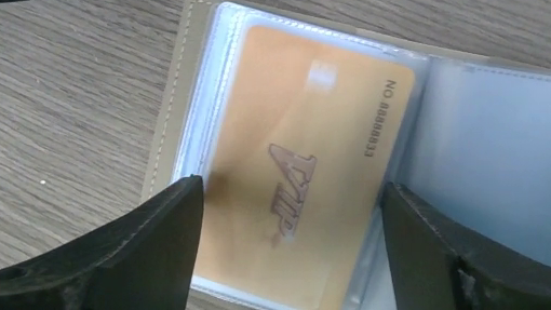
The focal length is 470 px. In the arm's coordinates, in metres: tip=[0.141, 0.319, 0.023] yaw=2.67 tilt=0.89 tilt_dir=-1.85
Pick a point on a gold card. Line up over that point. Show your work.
Gold card: pixel (319, 98)
Going straight down, the gripper lands at: (288, 193)
Gap right in the picture ≈ 0.010 m
Gap up in the picture ≈ 0.030 m
Picture right, in the arm's axes = (cos(yaw), sin(yaw)) = (cos(2.67), sin(2.67)) = (-0.891, 0.454)
Picture up, in the arm's axes = (-sin(yaw), cos(yaw)) = (-0.454, -0.891)
Move = gap right × picture right + gap up × picture up = 0.010 × (-0.891, 0.454) + 0.030 × (-0.454, -0.891) = (-0.023, -0.022) m
New position = tip + move = (0.141, 0.319) + (-0.023, -0.022) = (0.118, 0.297) m
Length of the move = √((-0.023)² + (-0.022)²) = 0.032 m
Lined up before the move (within 0.02 m)? 0.032 ≥ 0.02, so no
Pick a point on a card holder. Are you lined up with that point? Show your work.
Card holder: pixel (548, 156)
Going straight down, the gripper lands at: (288, 193)
Gap right in the picture ≈ 0.071 m
Gap up in the picture ≈ 0.014 m
Picture right, in the arm's axes = (cos(yaw), sin(yaw)) = (cos(2.67), sin(2.67)) = (-0.891, 0.454)
Picture up, in the arm's axes = (-sin(yaw), cos(yaw)) = (-0.454, -0.891)
Move = gap right × picture right + gap up × picture up = 0.071 × (-0.891, 0.454) + 0.014 × (-0.454, -0.891) = (-0.070, 0.020) m
New position = tip + move = (0.141, 0.319) + (-0.070, 0.020) = (0.071, 0.339) m
Length of the move = √((-0.070)² + 0.020²) = 0.073 m
Lined up (within 0.02 m)? 0.073 ≥ 0.02, so no
